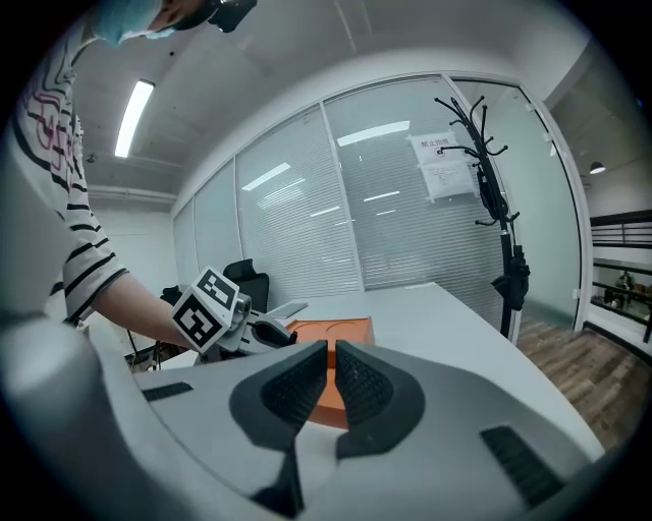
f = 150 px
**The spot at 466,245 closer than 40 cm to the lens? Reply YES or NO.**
NO

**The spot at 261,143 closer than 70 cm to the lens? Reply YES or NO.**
NO

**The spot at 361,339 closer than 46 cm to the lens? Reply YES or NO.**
YES

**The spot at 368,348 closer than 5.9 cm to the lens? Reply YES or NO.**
NO

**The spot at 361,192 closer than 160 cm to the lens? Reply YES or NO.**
YES

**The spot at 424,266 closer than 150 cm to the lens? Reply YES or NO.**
YES

